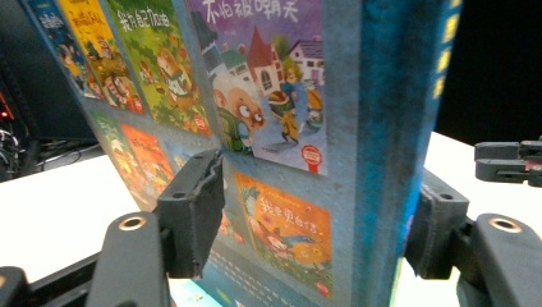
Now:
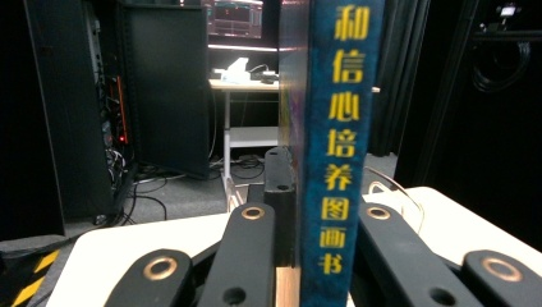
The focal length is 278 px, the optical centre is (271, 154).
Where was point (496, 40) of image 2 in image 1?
out of view
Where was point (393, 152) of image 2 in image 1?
hidden
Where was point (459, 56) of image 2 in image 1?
out of view
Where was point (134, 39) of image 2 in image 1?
out of view
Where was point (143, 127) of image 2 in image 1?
[30, 96]
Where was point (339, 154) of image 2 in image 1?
moved
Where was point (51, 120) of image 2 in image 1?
out of view
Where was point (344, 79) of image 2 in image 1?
moved
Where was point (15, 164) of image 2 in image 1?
out of view
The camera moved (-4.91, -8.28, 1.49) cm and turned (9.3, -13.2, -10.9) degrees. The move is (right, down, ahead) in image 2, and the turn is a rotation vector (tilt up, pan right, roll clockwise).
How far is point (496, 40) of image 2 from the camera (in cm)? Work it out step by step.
Match in image 1: out of view, so can't triangulate
Depth by eye ≈ 123.9 cm
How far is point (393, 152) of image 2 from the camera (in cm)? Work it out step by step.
Match in image 1: hidden, so can't triangulate
Depth by eye ≈ 275.8 cm
